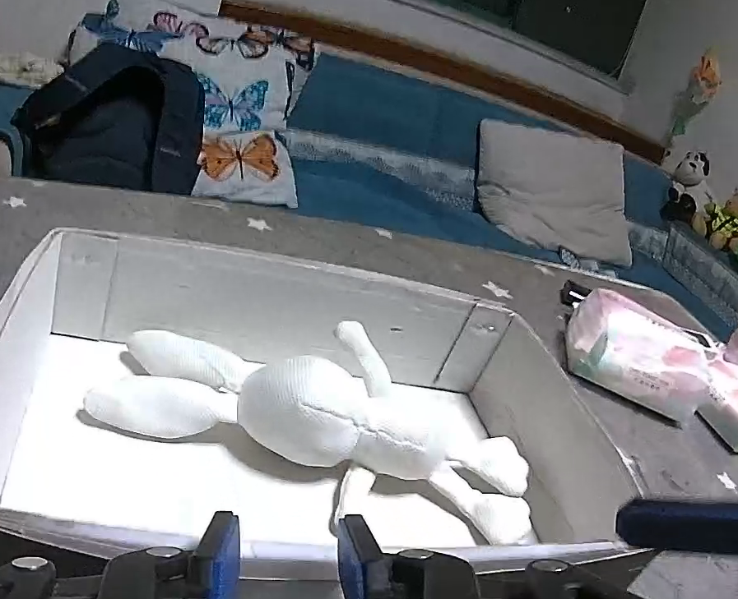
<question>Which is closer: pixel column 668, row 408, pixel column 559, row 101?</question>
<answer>pixel column 668, row 408</answer>
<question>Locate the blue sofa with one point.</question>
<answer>column 392, row 148</answer>
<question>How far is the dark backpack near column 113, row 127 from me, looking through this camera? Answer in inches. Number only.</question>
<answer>44.9</answer>
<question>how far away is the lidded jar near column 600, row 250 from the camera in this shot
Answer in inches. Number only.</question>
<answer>not in frame</answer>
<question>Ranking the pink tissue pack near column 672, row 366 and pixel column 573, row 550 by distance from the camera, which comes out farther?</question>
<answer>pink tissue pack near column 672, row 366</answer>
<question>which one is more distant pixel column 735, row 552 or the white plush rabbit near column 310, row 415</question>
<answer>white plush rabbit near column 310, row 415</answer>
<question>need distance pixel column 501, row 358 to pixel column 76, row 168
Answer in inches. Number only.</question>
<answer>41.4</answer>
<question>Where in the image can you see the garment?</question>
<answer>not in the image</answer>
